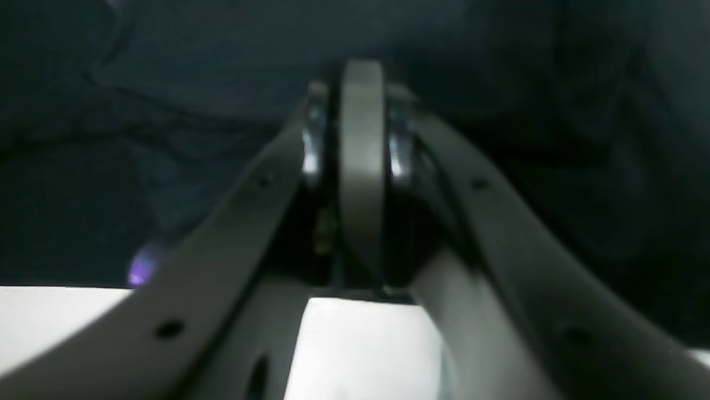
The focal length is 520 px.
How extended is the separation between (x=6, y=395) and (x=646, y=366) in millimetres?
64

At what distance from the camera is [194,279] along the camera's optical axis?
2.68 inches

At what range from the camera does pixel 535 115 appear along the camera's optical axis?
149mm

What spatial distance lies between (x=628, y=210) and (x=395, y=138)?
0.283ft

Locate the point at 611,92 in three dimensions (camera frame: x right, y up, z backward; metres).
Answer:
(0.072, 0.030, -0.141)

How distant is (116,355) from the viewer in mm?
57

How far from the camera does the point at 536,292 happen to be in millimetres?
64

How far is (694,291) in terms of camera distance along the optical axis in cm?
14.2

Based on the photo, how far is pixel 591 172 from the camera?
0.146 meters

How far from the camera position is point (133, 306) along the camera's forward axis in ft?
0.209

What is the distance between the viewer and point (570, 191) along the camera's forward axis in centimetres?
14.9

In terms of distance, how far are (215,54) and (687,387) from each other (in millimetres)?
181

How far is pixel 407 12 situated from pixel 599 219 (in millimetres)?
86

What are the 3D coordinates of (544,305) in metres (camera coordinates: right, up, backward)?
(0.023, -0.012, -0.063)

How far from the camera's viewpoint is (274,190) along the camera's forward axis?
85 millimetres

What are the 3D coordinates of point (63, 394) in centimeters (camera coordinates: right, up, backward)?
(-2.8, -1.8, -5.2)

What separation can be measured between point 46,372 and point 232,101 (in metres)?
0.151
